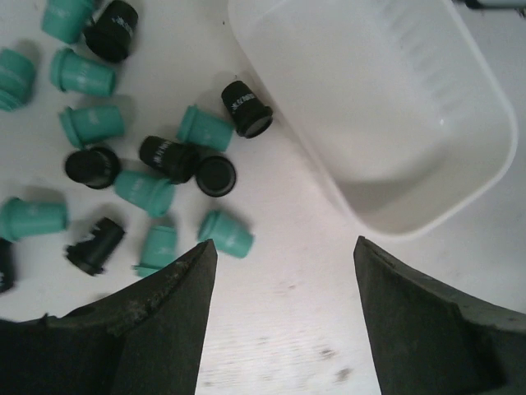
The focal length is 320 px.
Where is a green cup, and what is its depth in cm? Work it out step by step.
Pixel: (76, 73)
Opposite edges: (76, 90), (90, 60)
Size in pixels = sqrt((90 - 76)^2 + (90 - 60)^2) = 33 px
True size: about 2.6 cm
Depth = focal length * true size / size in pixels = 320 * 2.6 / 33 = 25.2 cm
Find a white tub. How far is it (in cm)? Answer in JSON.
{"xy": [386, 90], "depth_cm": 30.6}
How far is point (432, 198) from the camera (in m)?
0.28
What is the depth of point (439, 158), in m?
0.31
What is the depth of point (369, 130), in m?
0.30
